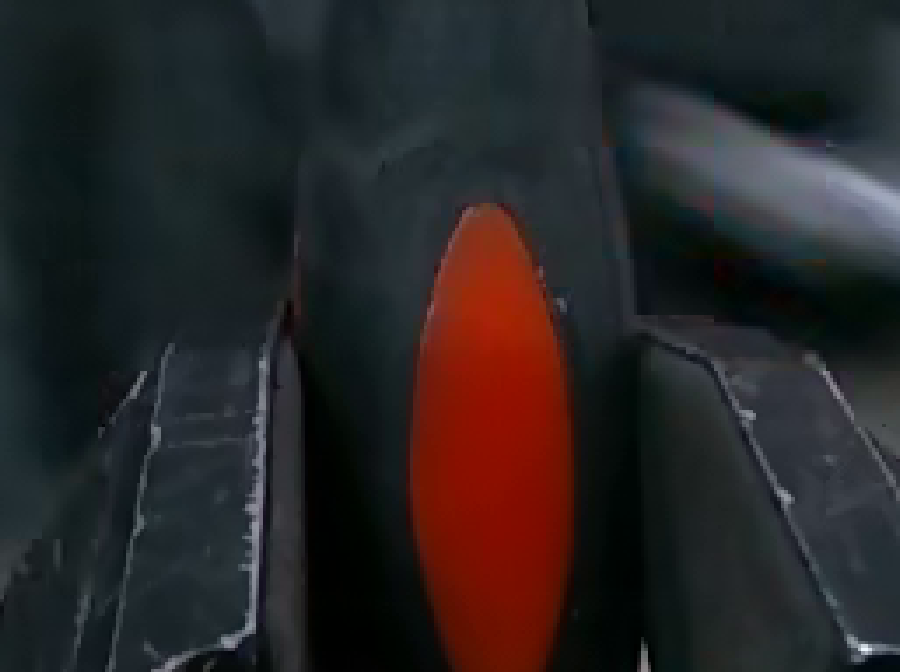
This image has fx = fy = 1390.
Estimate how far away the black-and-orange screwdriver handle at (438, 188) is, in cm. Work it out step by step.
Physical size: about 2.3 cm
Edge pixels: (301, 190), (616, 186)
Size in pixels = sqrt((616 - 301)^2 + (190 - 186)^2) = 315 px
Distance from the camera = focal length * physical size / size in pixels = 1390 * 2.3 / 315 = 10.1 cm
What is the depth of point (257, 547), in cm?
6.7
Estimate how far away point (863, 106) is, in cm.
19.3
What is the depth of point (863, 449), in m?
0.075
